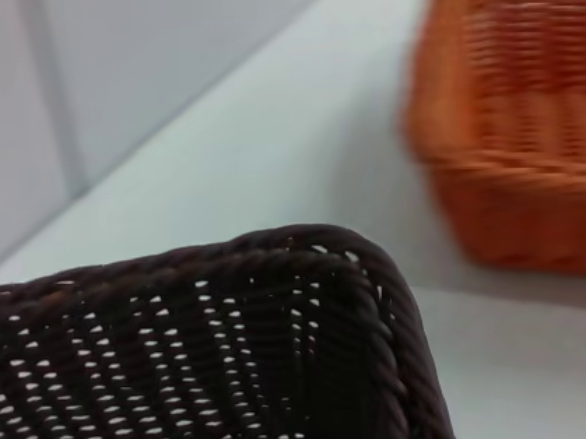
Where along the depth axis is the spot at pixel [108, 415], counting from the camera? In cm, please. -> 31 cm.
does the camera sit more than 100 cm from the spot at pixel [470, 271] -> No
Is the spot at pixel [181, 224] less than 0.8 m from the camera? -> Yes
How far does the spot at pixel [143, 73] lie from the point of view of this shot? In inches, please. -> About 18 in.
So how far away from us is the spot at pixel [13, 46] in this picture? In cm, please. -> The depth is 38 cm.
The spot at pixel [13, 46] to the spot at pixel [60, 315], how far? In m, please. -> Looks like 0.16 m.
